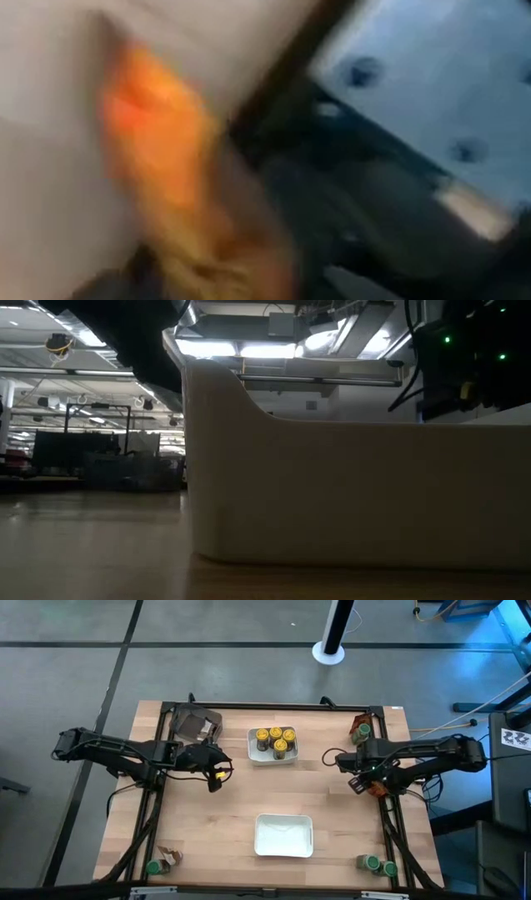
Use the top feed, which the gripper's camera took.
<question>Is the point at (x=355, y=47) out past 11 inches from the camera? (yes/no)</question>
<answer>No</answer>
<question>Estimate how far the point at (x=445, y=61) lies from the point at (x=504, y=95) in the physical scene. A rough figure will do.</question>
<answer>In the real scene, the point at (x=504, y=95) and the point at (x=445, y=61) are separated by 1 inch, point to point.</answer>
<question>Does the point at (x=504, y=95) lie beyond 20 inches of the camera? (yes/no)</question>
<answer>No</answer>
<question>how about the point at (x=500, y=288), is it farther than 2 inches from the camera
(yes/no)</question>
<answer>Yes</answer>
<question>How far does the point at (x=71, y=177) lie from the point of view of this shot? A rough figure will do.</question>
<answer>The distance between the lens and the point at (x=71, y=177) is 7 inches.</answer>
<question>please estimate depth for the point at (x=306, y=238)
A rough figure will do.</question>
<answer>The distance from the camera to the point at (x=306, y=238) is 6 inches.</answer>
